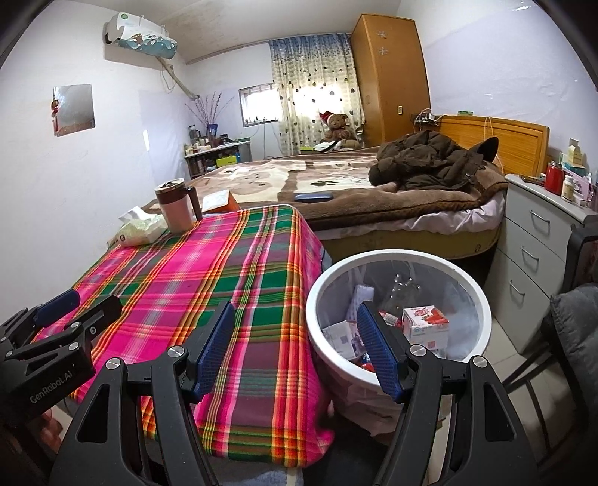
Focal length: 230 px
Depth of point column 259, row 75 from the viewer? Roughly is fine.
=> roughly 2.2 m
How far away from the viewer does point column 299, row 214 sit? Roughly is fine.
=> roughly 0.6 m
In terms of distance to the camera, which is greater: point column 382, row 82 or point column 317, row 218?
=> point column 382, row 82
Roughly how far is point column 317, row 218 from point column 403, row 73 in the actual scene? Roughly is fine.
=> roughly 1.9 m
